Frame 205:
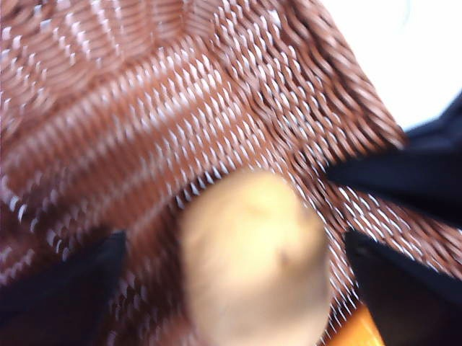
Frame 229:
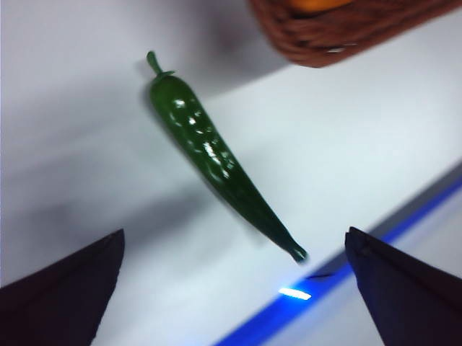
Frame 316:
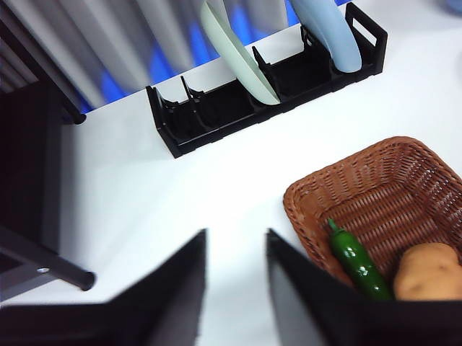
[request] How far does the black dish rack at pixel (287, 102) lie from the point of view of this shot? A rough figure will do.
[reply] approx. 58cm
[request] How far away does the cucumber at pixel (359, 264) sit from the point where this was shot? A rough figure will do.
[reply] approx. 37cm
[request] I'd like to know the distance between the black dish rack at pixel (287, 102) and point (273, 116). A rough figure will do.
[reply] approx. 4cm
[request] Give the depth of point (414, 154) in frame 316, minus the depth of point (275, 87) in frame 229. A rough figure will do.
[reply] 14cm
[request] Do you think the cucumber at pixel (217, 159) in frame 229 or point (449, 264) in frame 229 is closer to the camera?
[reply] the cucumber at pixel (217, 159) in frame 229
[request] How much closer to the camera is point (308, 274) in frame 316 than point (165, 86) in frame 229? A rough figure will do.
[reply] 13cm
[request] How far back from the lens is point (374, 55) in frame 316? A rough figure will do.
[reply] approx. 57cm
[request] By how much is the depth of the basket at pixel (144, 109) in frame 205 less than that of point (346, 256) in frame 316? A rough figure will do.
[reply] 22cm
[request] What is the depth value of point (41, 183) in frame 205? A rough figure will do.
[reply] approx. 13cm
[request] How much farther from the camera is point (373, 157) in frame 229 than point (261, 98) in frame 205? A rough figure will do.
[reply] 15cm
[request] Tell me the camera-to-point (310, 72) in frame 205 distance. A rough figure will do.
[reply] approx. 15cm
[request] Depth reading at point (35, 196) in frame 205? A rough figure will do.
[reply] approx. 13cm
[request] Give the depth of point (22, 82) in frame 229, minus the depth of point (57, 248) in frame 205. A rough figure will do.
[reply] 9cm
